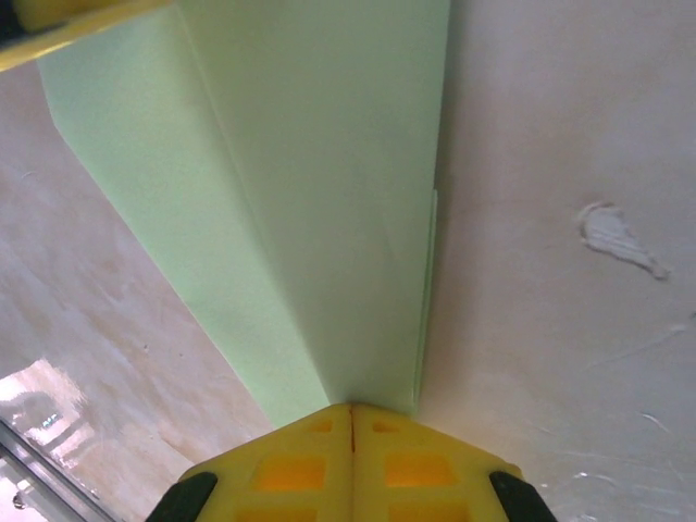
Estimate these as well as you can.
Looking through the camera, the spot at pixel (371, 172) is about 7.1 cm away.
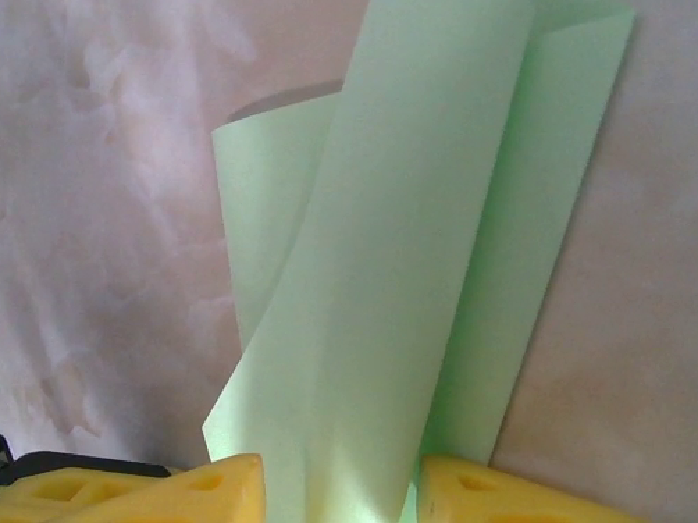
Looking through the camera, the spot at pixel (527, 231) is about 7.7 cm away.
